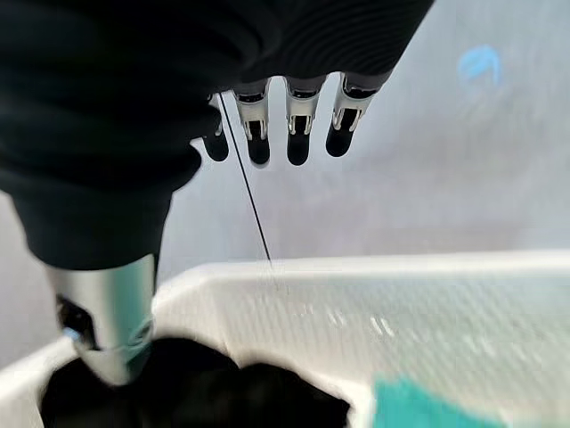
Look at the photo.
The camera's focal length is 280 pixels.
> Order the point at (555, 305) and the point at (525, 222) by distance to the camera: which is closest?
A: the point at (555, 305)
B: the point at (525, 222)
A
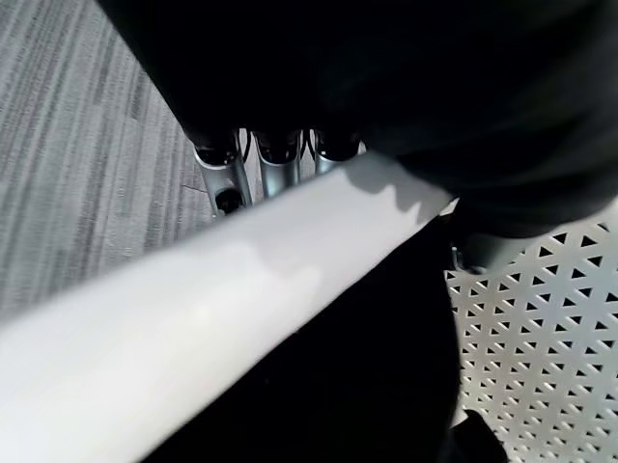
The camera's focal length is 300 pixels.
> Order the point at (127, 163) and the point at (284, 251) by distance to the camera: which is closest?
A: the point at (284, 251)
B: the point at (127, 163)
A
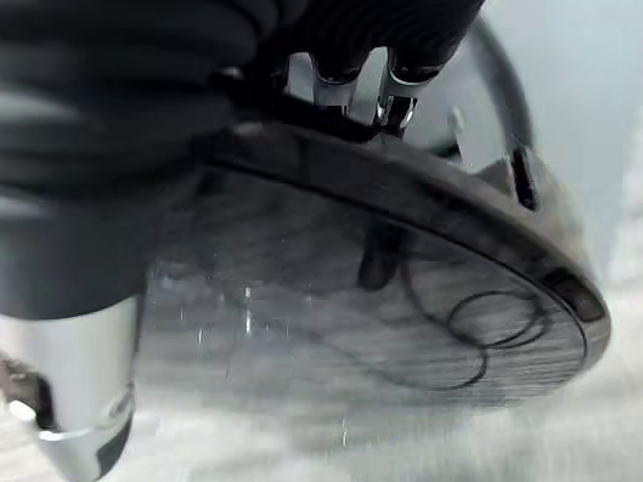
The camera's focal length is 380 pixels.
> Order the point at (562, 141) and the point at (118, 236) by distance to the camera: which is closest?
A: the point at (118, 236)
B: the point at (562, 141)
A
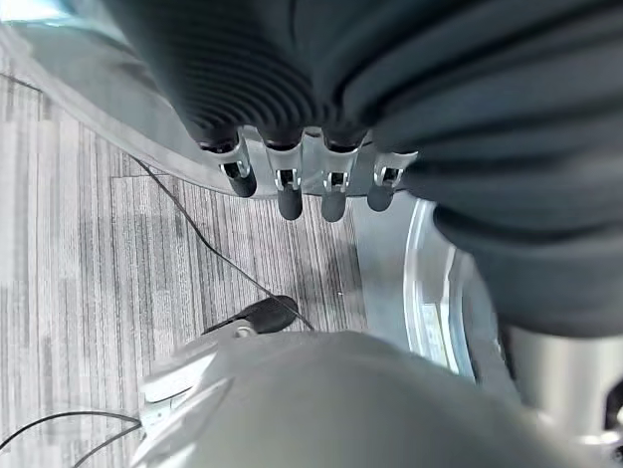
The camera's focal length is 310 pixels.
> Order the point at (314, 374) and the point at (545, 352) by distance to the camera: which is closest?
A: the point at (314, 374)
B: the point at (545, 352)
B
